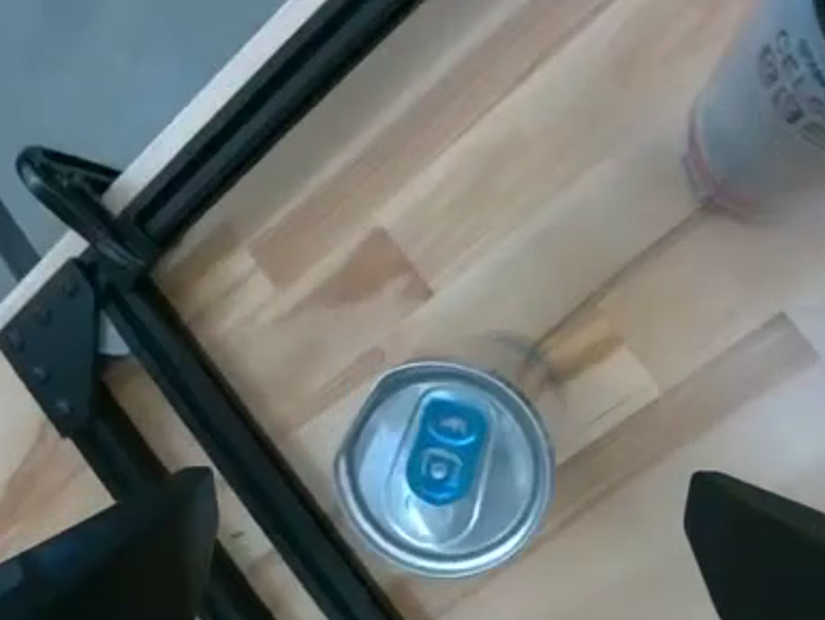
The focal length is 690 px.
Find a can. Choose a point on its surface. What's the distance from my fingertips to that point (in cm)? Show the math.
Where the fingertips would meet: pixel (454, 499), depth ≈ 11.0 cm
Can: pixel (443, 469), depth ≈ 16.1 cm
Ahead = object depth - fingertip depth = 16.1 - 11.0 = 5.1 cm
Right of the fingertips ≈ 0.2 cm
Down from the fingertips ≈ 0.2 cm
Distance = sqrt(ahead^2 + right^2 + down^2) = sqrt(5.1^2 + 0.2^2 + 0.2^2) = 5.1 cm
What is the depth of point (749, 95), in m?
0.152
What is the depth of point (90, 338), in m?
0.312
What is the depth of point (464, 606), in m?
0.305
